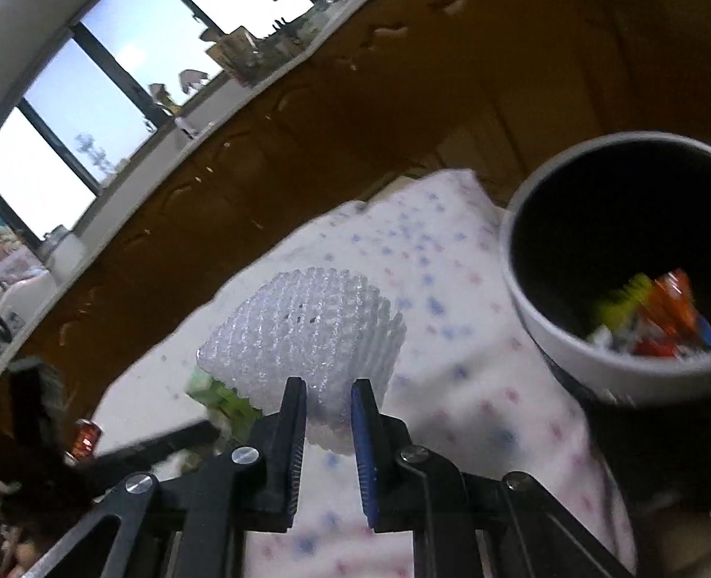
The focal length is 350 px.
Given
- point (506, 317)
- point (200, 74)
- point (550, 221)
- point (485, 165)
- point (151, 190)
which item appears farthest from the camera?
point (200, 74)

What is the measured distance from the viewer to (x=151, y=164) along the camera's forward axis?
5.778 feet

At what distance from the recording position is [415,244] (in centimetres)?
31.5

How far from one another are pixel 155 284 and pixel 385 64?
1.403m

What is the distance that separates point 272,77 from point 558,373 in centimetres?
158.3

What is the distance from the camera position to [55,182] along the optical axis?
5.464ft

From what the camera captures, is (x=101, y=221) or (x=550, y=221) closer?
(x=550, y=221)

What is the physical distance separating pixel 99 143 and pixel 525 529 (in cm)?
256.6

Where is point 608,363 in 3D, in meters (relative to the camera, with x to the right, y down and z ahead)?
(0.101, 0.028, 0.111)

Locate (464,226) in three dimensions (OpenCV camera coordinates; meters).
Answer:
(0.093, -0.052, 0.285)

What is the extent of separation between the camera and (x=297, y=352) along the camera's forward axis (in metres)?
0.127

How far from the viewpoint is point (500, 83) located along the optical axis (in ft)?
1.915

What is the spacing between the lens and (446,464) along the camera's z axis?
7.3 centimetres

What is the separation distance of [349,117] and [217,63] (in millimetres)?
887

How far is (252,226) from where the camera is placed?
1.566 metres

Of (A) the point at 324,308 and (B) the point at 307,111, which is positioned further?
(B) the point at 307,111

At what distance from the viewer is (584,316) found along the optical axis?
0.255 m

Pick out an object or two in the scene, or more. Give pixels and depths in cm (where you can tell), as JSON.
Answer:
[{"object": "white foam net sleeve", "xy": [306, 328]}, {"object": "white trash bin", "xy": [534, 306], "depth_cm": 16.3}]
